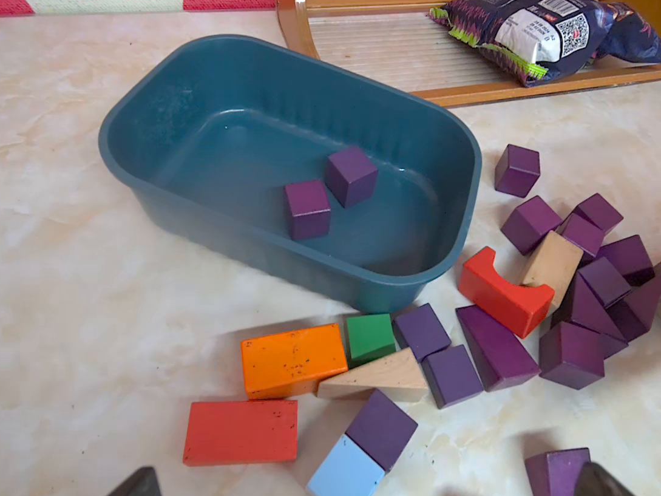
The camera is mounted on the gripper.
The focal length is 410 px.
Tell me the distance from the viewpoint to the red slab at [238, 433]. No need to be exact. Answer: Roughly 22 cm from the viewpoint.
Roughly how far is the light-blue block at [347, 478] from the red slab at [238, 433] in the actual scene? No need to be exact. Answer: 6 cm or so.
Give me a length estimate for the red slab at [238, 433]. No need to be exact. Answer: Probably 6 cm.
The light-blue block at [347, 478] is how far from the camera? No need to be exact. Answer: Maybe 21 cm.
